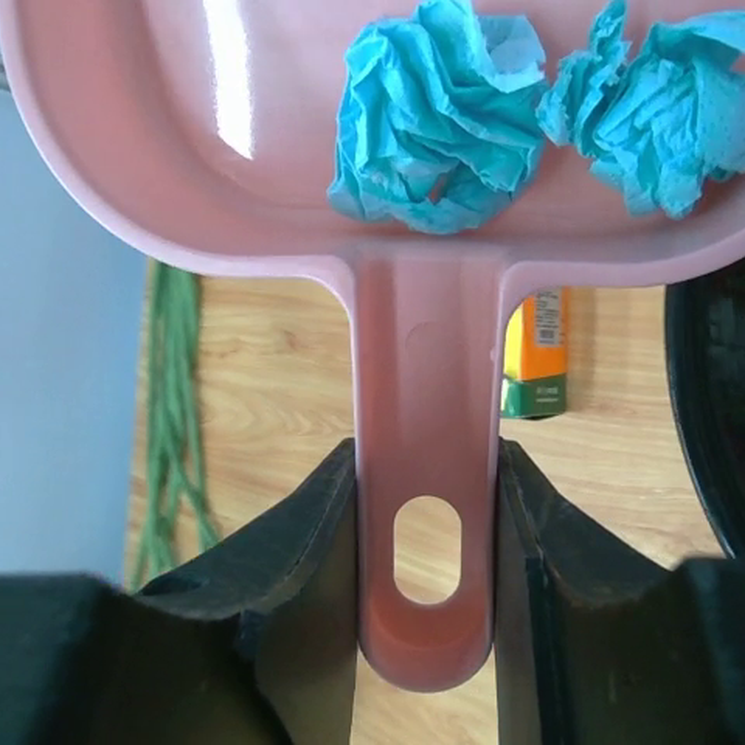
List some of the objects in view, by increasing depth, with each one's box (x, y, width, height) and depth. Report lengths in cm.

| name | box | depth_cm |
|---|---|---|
| crumpled turquoise paper | [327, 0, 219, 234] | 12.1 |
| orange and green box | [501, 289, 69, 130] | 45.2 |
| green string bundle | [132, 262, 87, 326] | 77.8 |

